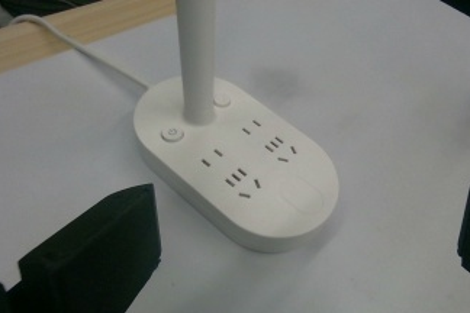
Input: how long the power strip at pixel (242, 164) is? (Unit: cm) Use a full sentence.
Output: The maximum extent of the power strip at pixel (242, 164) is roughly 17.5 centimeters.
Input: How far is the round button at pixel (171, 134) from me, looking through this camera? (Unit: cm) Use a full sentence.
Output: In camera coordinates, the round button at pixel (171, 134) has a depth of 23.5 centimeters.
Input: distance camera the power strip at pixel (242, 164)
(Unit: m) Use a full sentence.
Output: Measured from the camera, the power strip at pixel (242, 164) is 0.235 meters away.
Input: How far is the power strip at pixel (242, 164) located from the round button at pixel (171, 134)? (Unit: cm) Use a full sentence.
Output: A string stretched from the power strip at pixel (242, 164) to the round button at pixel (171, 134) would measure 5.8 centimeters.
